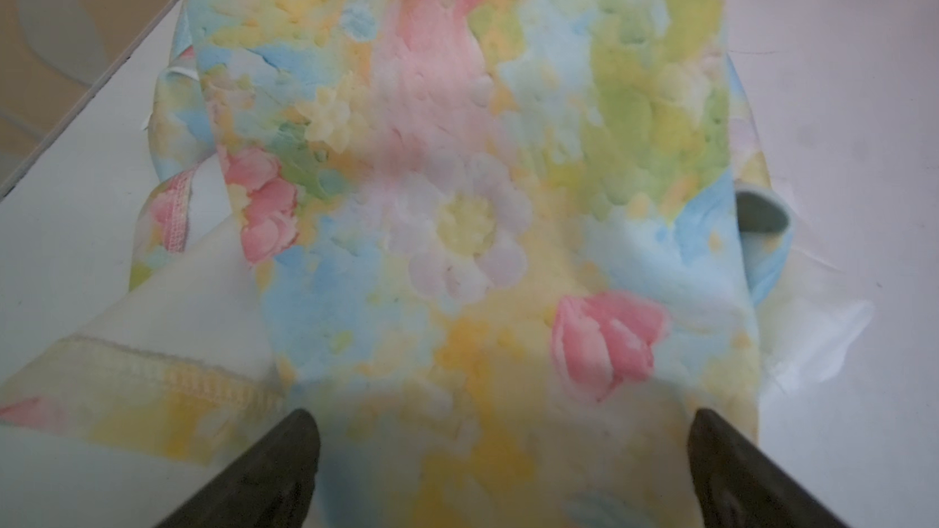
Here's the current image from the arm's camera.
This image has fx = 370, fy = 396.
Does the cloth seen at column 464, row 174 lie on the left-hand or right-hand side of the gripper?
Answer: Left.
what's the forward distance to the cloth seen at column 464, row 174 from the fingertips along the approach axis
Answer: About 0.051 m.
Where is the cloth seen at column 464, row 174 vertically relative to where my hand is pointing, in the wrist camera image?
Answer: 0.046 m up.
